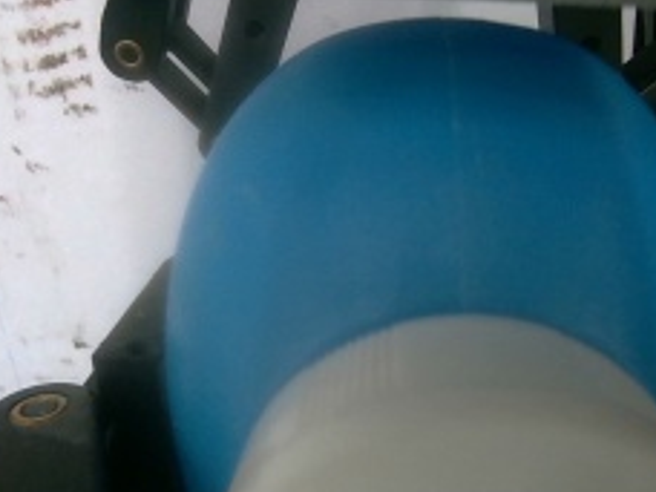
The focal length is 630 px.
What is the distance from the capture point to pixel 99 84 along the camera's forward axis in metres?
0.272

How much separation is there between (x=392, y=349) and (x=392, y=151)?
2.6 cm

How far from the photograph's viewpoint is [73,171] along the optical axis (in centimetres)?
28.6

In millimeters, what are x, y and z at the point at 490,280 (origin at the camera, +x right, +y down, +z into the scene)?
(19, 4, 74)

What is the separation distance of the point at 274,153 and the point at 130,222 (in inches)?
8.79

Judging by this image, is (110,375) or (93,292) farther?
(93,292)

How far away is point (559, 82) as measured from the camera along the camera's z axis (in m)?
0.086

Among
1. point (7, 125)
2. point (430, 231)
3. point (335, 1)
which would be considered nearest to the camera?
point (430, 231)

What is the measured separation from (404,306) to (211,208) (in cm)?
3.1

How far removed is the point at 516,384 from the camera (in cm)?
5.9

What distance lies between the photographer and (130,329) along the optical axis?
99mm

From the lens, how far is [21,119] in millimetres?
281

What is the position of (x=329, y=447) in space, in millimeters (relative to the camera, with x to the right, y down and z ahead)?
(0, 18, 56)

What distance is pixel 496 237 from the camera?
0.076m

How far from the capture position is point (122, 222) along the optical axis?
0.291 metres

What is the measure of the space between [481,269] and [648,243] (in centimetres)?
2.4

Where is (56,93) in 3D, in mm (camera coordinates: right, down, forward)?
(-118, -66, 275)

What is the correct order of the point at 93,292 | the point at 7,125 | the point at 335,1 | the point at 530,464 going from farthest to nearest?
the point at 93,292
the point at 7,125
the point at 335,1
the point at 530,464

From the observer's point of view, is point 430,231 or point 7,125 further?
point 7,125

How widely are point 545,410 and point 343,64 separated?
54mm

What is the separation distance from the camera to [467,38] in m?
0.090

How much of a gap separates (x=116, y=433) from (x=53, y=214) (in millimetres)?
226

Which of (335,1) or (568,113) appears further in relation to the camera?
(335,1)
